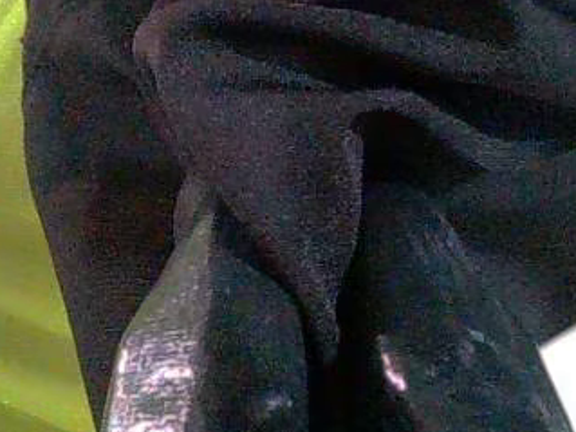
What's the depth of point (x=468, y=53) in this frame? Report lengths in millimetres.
76 millimetres
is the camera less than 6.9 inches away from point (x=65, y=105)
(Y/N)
Y
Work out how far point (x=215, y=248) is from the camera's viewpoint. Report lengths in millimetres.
64 millimetres
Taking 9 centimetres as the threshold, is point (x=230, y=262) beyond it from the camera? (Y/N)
N
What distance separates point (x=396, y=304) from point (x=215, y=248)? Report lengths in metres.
0.016 metres
